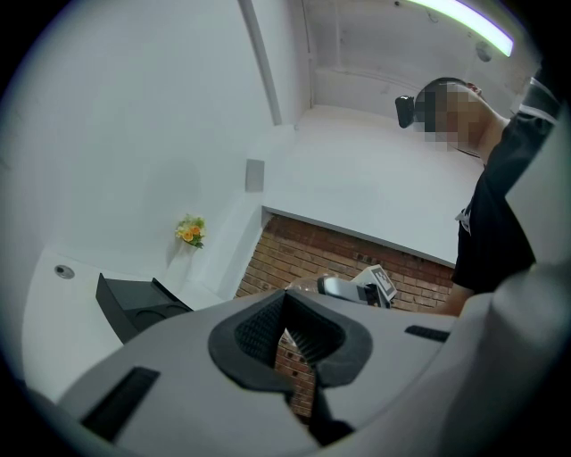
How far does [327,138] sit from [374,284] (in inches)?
51.86

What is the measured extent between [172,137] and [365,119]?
1.806 m

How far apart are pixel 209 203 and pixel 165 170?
295mm

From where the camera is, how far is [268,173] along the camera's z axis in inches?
34.72

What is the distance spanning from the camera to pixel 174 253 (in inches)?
21.01

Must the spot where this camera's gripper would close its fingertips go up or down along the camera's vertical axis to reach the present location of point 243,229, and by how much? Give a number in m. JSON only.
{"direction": "up", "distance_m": 0.040}

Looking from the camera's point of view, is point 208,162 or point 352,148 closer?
point 208,162

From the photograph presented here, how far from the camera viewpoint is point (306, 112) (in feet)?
4.401

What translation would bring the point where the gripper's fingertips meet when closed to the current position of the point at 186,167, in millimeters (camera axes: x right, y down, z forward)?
(-445, -319, 373)

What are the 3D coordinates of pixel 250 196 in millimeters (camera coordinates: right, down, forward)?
(-248, -216, 910)

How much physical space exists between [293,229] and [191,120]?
0.872 metres

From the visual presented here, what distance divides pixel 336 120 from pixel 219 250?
168.9 cm

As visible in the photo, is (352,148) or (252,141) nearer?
(252,141)

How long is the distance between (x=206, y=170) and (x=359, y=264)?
1.060m

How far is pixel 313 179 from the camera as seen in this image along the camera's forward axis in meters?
0.934

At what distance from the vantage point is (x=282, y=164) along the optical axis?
1011 millimetres

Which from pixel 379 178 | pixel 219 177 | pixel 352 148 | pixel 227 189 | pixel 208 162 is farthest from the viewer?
pixel 352 148

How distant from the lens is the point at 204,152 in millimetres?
542

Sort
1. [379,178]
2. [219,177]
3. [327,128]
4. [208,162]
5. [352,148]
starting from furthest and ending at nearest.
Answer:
[327,128] > [352,148] > [379,178] > [219,177] > [208,162]

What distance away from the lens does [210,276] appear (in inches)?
28.67

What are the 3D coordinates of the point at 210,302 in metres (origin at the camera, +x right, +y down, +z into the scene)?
(-0.386, 0.381, 0.585)

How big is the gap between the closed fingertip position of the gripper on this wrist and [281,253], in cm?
83.1

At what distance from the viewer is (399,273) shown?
732 millimetres

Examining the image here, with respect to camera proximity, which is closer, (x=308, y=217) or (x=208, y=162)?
(x=208, y=162)

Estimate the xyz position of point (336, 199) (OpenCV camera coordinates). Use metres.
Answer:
(0.336, -0.187, 0.847)

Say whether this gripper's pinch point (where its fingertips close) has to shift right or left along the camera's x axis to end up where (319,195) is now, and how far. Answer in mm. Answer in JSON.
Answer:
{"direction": "right", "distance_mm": 221}

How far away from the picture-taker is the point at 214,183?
0.667 m
